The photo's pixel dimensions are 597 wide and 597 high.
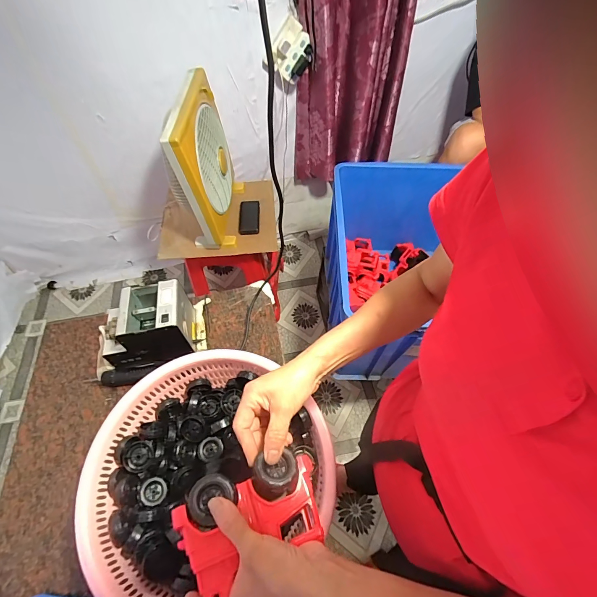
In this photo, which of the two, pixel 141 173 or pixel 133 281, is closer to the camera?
pixel 141 173

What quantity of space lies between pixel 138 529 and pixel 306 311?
46.78 inches

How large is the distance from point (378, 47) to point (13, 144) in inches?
54.27

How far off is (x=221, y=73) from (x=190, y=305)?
0.897 meters

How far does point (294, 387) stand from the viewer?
383mm

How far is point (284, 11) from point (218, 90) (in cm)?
34.7

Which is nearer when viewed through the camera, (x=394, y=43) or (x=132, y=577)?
(x=132, y=577)

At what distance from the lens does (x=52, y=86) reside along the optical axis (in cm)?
103.2

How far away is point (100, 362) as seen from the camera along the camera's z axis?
766 mm

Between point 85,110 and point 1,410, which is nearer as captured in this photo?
point 85,110

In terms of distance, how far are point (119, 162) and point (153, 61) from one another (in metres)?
0.492

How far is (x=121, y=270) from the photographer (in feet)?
5.762

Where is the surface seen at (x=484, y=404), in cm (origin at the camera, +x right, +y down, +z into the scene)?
(12.9, 7.3, 22.8)

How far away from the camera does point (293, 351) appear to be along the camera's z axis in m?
1.493

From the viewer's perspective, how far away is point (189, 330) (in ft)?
2.436

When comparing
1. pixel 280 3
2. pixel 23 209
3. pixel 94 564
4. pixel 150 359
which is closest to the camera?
pixel 94 564

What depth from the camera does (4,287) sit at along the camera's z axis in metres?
1.559

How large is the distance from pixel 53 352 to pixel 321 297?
3.399 ft

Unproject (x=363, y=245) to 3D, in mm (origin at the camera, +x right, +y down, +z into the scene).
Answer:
(259, -212, 1313)

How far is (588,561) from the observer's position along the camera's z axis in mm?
170

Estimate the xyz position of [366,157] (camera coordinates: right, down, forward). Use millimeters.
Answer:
(306, -637, 1482)

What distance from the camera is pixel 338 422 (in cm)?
131.1

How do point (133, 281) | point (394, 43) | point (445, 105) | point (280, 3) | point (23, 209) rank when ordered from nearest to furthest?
point (280, 3), point (394, 43), point (23, 209), point (445, 105), point (133, 281)
